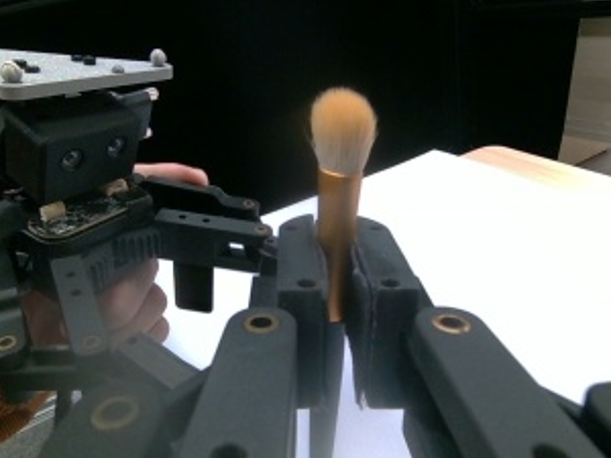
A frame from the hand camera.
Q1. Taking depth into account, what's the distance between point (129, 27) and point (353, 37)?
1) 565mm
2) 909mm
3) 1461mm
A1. 1) 565mm

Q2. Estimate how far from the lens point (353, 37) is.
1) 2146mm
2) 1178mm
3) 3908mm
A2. 2) 1178mm

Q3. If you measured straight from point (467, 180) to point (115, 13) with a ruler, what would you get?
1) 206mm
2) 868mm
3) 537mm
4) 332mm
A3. 2) 868mm

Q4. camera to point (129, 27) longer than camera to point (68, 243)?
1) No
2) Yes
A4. 2) Yes

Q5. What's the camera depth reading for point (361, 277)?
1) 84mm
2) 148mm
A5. 1) 84mm

